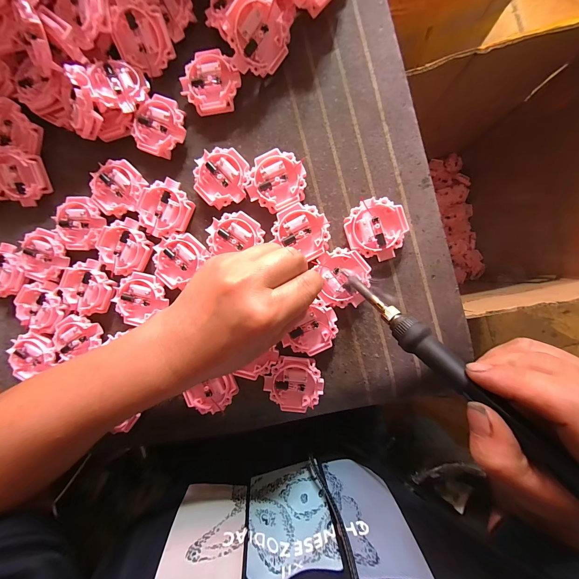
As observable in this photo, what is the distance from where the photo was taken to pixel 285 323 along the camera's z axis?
174 millimetres

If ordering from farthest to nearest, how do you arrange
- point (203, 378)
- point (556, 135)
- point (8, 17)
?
point (556, 135) → point (8, 17) → point (203, 378)

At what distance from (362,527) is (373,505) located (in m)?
0.026

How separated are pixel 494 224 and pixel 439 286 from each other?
2.173 ft

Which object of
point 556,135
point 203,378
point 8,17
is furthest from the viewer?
point 556,135

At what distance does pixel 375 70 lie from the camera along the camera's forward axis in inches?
9.62

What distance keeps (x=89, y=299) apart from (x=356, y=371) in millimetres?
274

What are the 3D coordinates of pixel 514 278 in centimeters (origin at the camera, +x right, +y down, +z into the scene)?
(59.5, -3.0, 70.3)

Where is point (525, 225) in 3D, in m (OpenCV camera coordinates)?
(0.555, -0.151, 0.626)

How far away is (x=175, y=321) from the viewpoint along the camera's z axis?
0.183 metres

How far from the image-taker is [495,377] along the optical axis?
142 mm

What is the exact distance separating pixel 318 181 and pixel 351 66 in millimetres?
107

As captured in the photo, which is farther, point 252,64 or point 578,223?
point 578,223

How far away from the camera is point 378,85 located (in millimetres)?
245

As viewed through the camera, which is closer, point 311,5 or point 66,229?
point 311,5

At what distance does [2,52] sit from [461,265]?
97.9 cm

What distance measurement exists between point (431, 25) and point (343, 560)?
862 mm

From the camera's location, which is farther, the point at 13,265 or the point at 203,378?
the point at 13,265

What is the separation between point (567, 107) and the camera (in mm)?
477

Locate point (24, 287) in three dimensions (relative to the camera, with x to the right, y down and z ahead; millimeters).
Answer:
(-274, -2, 275)

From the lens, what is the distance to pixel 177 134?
25.5 centimetres

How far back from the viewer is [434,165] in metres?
0.811

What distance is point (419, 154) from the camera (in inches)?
9.57
